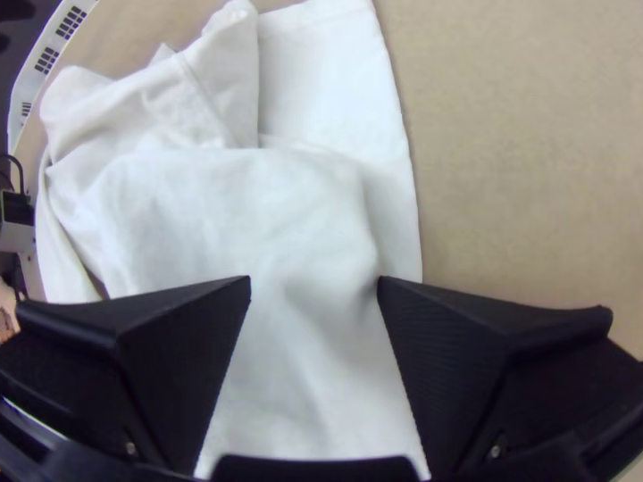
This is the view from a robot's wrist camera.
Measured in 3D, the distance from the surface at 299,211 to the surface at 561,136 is 14 cm.
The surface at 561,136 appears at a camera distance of 12 cm.
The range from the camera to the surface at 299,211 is 11 cm.
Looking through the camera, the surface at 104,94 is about 12 cm away.
